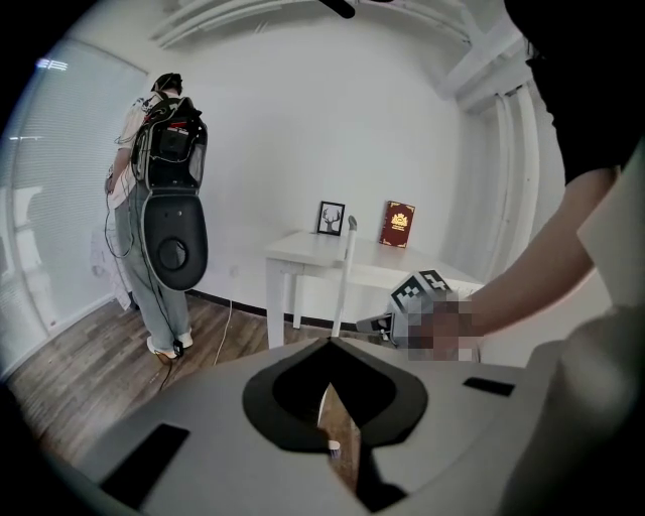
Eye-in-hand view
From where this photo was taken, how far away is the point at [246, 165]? 87.5 centimetres
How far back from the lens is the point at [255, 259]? 106.0 centimetres
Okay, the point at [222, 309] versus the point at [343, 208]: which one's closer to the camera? the point at [343, 208]
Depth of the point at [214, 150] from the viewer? 84.3 centimetres
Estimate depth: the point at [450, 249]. 93.7 centimetres
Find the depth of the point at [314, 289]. 109.1 centimetres
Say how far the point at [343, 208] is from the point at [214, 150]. 106.2 centimetres
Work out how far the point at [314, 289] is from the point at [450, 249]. 106.0 centimetres
